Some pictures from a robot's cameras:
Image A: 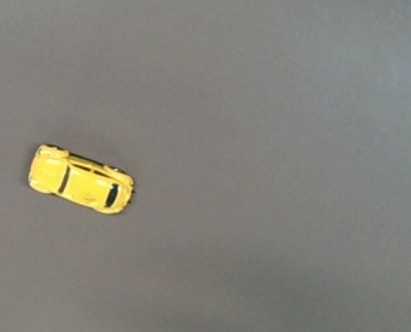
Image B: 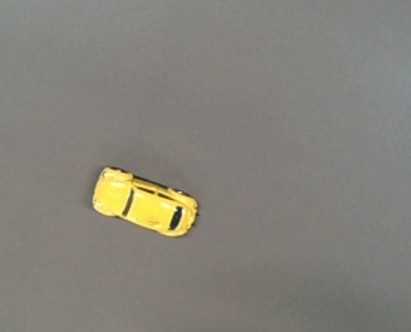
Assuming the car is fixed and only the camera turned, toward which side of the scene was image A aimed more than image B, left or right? Right
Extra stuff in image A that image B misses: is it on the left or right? Right
